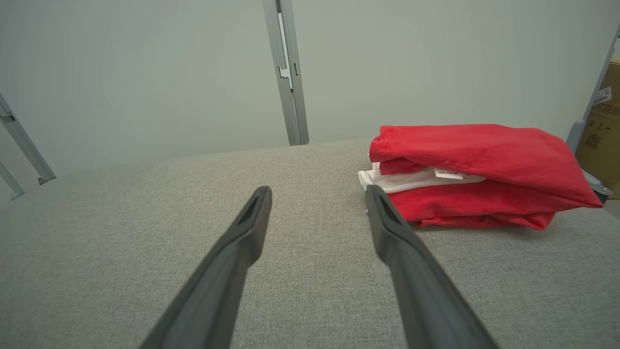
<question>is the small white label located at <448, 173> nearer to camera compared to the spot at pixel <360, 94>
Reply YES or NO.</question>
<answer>YES</answer>
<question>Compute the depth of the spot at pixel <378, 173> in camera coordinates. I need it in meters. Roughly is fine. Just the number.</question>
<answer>0.28</answer>
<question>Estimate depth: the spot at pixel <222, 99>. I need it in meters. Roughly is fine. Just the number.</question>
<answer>0.65</answer>
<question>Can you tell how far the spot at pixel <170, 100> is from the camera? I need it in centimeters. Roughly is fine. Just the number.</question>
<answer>65</answer>
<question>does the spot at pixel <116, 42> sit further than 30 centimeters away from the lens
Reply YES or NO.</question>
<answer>YES</answer>
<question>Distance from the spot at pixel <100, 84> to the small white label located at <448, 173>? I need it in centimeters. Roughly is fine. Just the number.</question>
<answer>85</answer>
